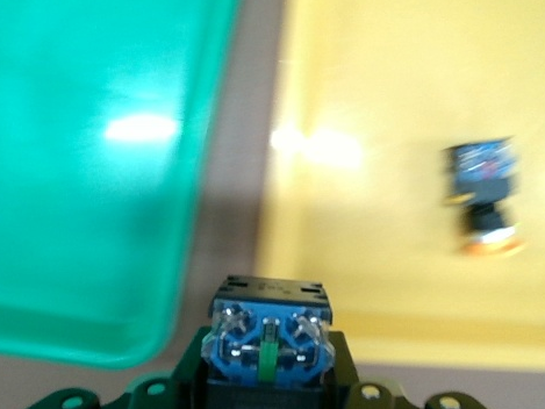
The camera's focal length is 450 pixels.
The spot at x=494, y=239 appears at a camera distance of 29 cm.
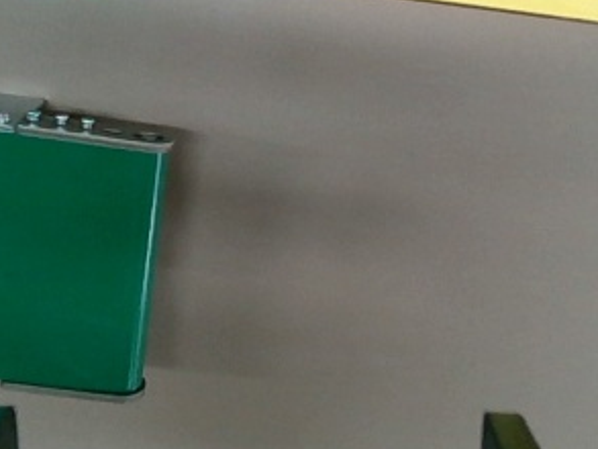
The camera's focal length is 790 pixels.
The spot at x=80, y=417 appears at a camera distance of 56 cm.
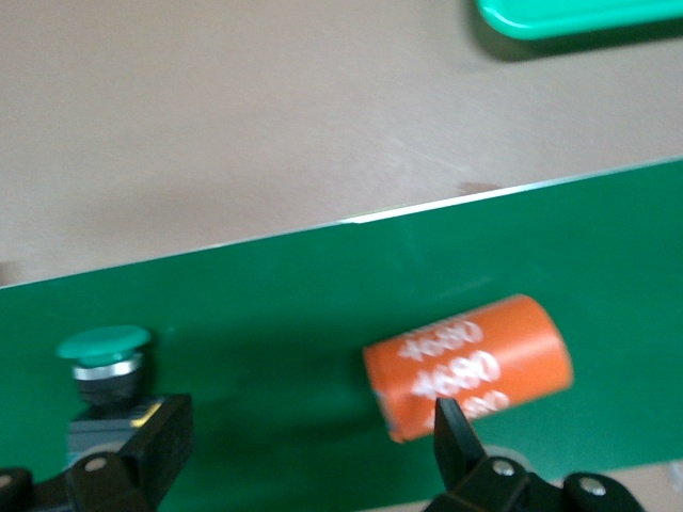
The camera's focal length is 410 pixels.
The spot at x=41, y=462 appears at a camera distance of 22 cm.
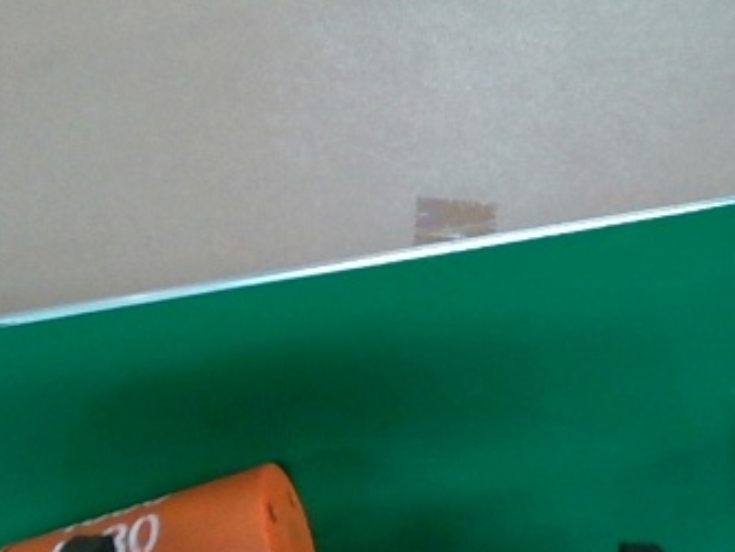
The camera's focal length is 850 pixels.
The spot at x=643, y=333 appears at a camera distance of 24 cm.
